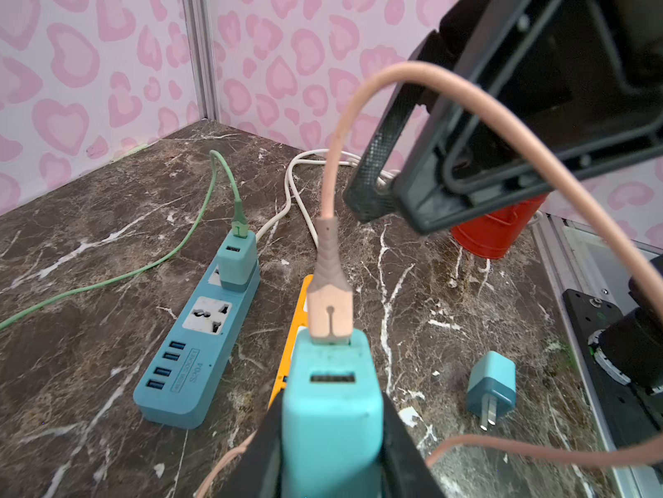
Looking through the camera, point (186,69) is about 581 mm away.
From where the picture was taken, point (305,24) is about 521 mm away.
The estimated depth of point (584,59) from the camera is 73 mm.
Point (619,80) has a depth from the camera of 69 mm.
The z-distance from the camera to point (263,466) is 64 mm.
The depth of point (371,289) is 354 mm.
